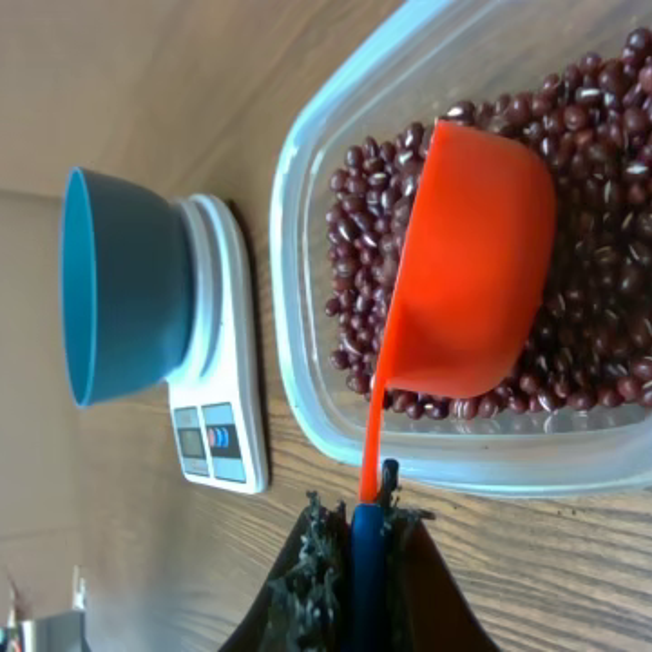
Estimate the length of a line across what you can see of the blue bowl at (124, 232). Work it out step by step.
True size ≈ 13.9 cm
Edges: (125, 182), (125, 393)
Size in pixels = 393 − 182 = 211 px
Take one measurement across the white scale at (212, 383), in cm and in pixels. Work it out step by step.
True size ≈ 21.5 cm
Edges: (197, 194), (221, 488)
Size in pixels = √((221 − 197)² + (488 − 194)²) = 295 px
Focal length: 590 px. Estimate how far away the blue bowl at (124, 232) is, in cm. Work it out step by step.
Depth = focal length × true size ÷ size in pixels = 590 × 13.9 ÷ 211 = 38.9 cm
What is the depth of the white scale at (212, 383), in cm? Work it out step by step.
Depth = focal length × true size ÷ size in pixels = 590 × 21.5 ÷ 295 = 43.0 cm
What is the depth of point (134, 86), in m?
0.701
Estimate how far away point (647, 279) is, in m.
0.136
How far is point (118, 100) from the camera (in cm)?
72.9
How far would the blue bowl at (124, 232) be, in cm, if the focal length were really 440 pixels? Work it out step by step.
Depth = focal length × true size ÷ size in pixels = 440 × 13.9 ÷ 211 = 29.0 cm
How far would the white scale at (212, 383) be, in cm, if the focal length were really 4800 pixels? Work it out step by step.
Depth = focal length × true size ÷ size in pixels = 4800 × 21.5 ÷ 295 = 349.8 cm
